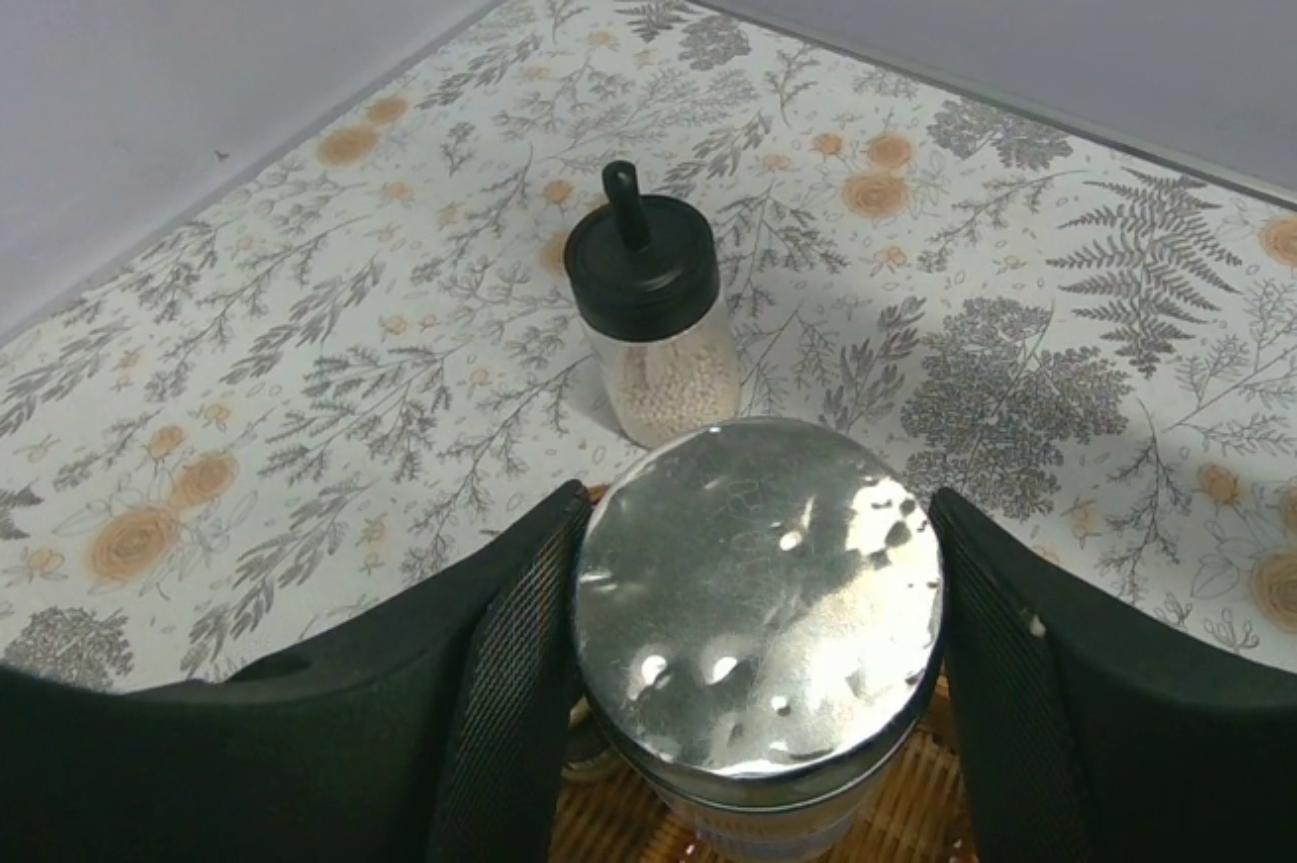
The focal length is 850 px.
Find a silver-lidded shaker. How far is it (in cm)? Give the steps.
Location: (757, 567)
Edges: (620, 478), (897, 755)
Span in pixels = sqrt((897 - 620)^2 + (755 - 478)^2) = 392 px
Real span: about 5.8 cm
Distance from the camera = focal length * real span / span in pixels = 850 * 5.8 / 392 = 12.6 cm
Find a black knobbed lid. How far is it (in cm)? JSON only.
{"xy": [652, 319], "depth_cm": 33.8}
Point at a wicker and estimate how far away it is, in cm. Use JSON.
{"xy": [925, 828], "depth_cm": 30.9}
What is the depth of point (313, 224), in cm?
52.6
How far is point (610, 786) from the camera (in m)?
0.320
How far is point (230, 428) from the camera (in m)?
0.438
